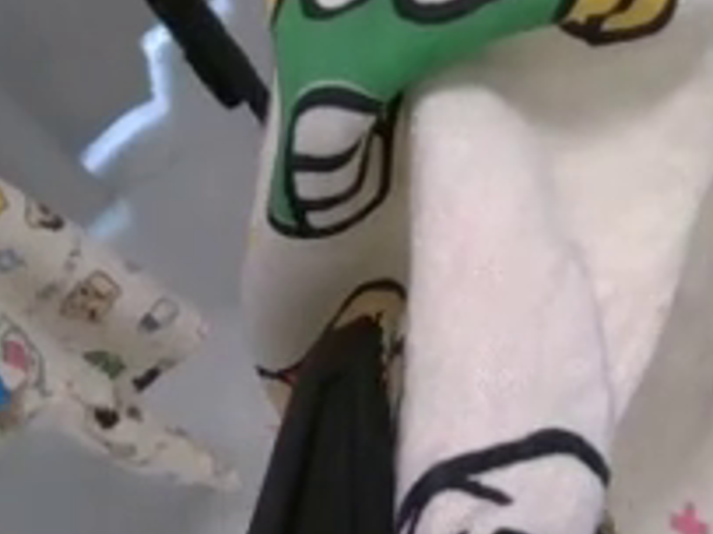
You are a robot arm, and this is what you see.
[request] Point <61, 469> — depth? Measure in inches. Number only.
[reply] 57.5
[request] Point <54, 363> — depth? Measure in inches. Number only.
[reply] 28.7
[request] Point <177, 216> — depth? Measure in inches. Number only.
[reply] 65.2
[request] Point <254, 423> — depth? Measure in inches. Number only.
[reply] 55.2
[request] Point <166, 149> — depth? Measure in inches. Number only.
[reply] 68.6
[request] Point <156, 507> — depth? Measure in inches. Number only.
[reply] 54.0
